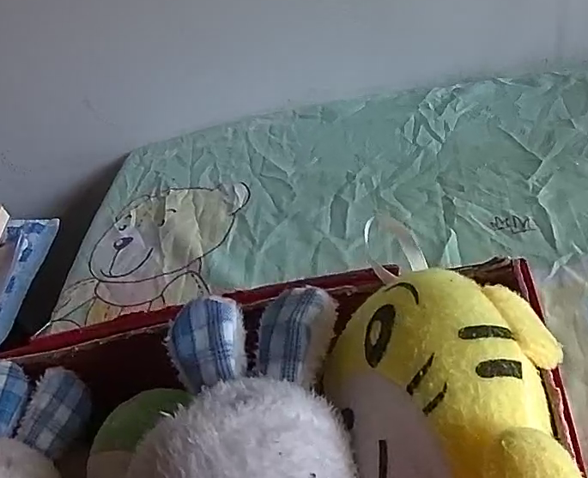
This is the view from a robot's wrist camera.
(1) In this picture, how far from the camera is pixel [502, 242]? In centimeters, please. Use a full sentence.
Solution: The distance from the camera to pixel [502, 242] is 43.0 cm.
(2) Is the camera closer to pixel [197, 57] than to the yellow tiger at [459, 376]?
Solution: no
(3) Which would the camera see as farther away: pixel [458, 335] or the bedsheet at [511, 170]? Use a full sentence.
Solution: Between pixel [458, 335] and the bedsheet at [511, 170], the object deeper in the scene is the bedsheet at [511, 170].
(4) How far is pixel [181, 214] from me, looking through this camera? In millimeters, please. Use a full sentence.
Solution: The distance from the camera to pixel [181, 214] is 564 mm.
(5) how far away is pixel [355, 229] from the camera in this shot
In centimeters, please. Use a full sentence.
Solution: Pixel [355, 229] has a depth from the camera of 48.3 cm.
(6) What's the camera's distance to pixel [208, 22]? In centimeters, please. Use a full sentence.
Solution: Pixel [208, 22] is at a depth of 60.2 cm.
